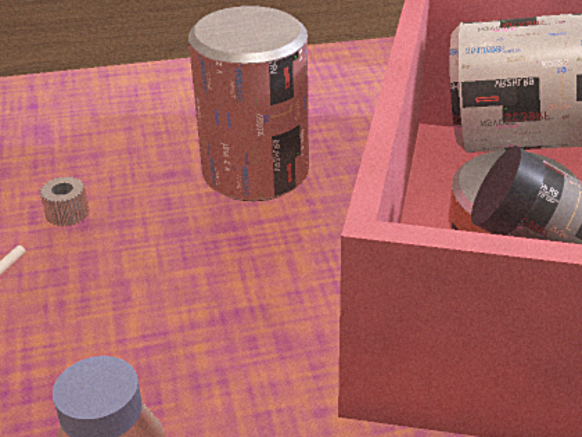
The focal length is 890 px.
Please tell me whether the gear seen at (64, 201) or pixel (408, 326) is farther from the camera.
The gear seen at (64, 201).
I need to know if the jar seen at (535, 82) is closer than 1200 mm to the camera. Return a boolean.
True
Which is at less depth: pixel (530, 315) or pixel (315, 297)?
Pixel (530, 315).
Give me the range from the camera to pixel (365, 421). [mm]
451 mm.
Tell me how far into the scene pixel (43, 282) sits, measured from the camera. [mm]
541 mm.
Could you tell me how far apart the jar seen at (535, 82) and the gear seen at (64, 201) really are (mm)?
303 mm.
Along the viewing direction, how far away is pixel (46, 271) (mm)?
549 mm.
